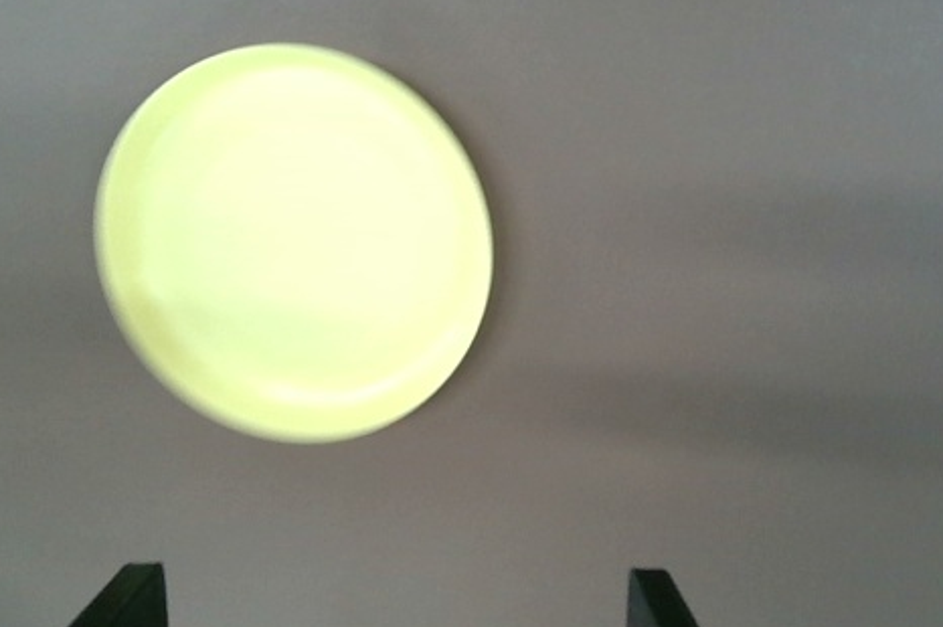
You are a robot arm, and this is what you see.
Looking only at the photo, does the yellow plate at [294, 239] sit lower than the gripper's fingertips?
No.
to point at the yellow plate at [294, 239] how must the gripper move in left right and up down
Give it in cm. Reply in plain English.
In the plane perpendicular to the gripper's axis, the tool must move to align with the yellow plate at [294, 239] by 6.5 centimeters to the left and 6.5 centimeters up.
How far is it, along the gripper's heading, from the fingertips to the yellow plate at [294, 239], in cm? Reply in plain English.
In the gripper's forward direction, the gap from the tips to the yellow plate at [294, 239] measures 21.8 centimeters.
